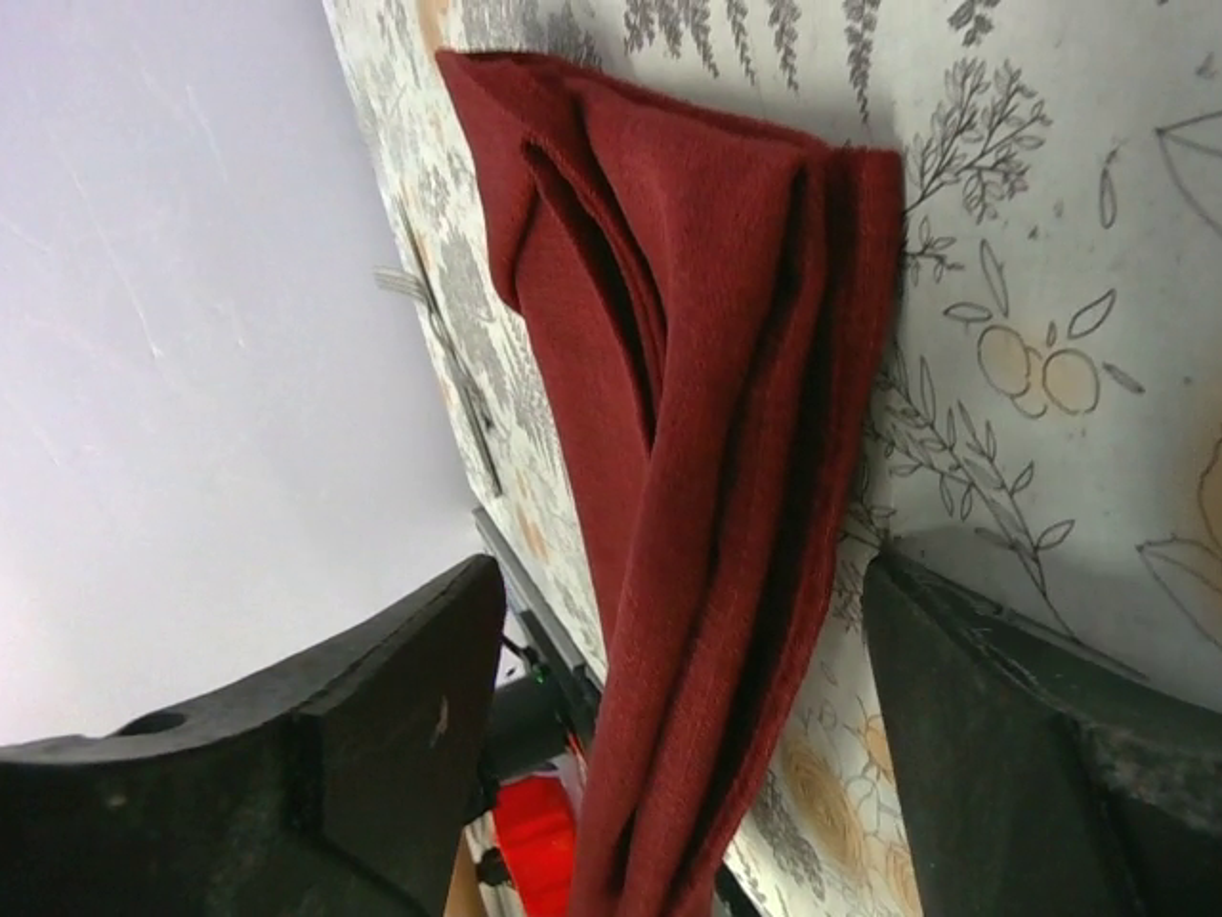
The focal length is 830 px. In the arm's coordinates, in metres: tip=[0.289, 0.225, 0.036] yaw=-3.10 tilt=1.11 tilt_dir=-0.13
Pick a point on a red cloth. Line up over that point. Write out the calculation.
Red cloth: pixel (694, 234)
Spot straight below the gripper: (683, 569)
Error right in the picture ~ -0.021 m
Error up in the picture ~ 0.052 m
Picture right, in the arm's axes = (cos(yaw), sin(yaw)) = (cos(-3.10), sin(-3.10)) = (-0.999, -0.042)
Picture up, in the arm's axes = (-sin(yaw), cos(yaw)) = (0.042, -0.999)
Move = error right * picture right + error up * picture up = -0.021 * (-0.999, -0.042) + 0.052 * (0.042, -0.999) = (0.023, -0.051) m
Target = tip + move = (0.289, 0.225) + (0.023, -0.051) = (0.312, 0.174) m
Distance to move = sqrt(0.023**2 + (-0.051)**2) = 0.056 m
Lined up already (within 0.02 m)? 0.056 >= 0.02, so no
